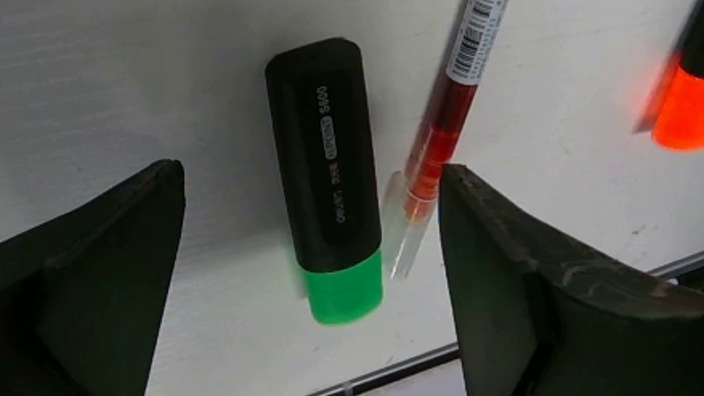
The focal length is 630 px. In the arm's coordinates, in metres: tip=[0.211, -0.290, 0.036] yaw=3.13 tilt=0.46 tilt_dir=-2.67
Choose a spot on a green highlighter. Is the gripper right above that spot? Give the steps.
Green highlighter: at (316, 82)
Where the gripper would land: (290, 143)
Gap right in the picture ≈ 0.007 m
Gap up in the picture ≈ 0.017 m
Picture right, in the arm's axes = (cos(yaw), sin(yaw)) = (cos(3.13), sin(3.13)) = (-1.000, 0.012)
Picture up, in the arm's axes = (-sin(yaw), cos(yaw)) = (-0.012, -1.000)
Move = gap right × picture right + gap up × picture up = 0.007 × (-1.000, 0.012) + 0.017 × (-0.012, -1.000) = (-0.007, -0.017) m
New position = tip + move = (0.211, -0.290) + (-0.007, -0.017) = (0.204, -0.307) m
Length of the move = √((-0.007)² + (-0.017)²) = 0.018 m
Lined up (within 0.02 m)? 0.018 < 0.02, so yes
